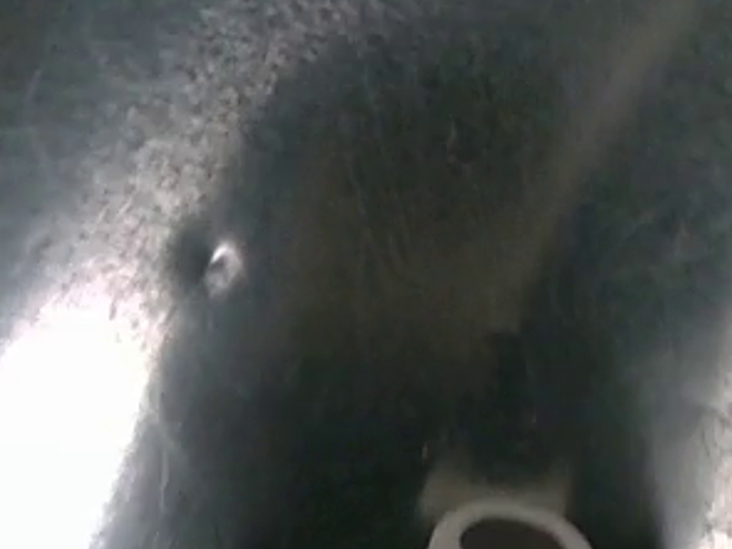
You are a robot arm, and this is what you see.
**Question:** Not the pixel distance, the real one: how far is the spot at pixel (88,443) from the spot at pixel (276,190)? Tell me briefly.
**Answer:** Best guess: 3 centimeters.

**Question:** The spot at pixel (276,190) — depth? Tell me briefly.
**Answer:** 9 centimeters from the camera.

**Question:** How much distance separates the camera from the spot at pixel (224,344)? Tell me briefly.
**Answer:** 10 centimeters or so.

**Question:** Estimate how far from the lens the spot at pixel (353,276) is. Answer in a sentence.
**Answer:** It's about 9 centimeters away.

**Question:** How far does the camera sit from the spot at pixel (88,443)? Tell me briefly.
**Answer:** 10 centimeters from the camera.

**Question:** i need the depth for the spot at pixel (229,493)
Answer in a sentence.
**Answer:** It's about 10 centimeters away.

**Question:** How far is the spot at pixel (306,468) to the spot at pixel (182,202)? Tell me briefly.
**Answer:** Roughly 3 centimeters in a straight line.

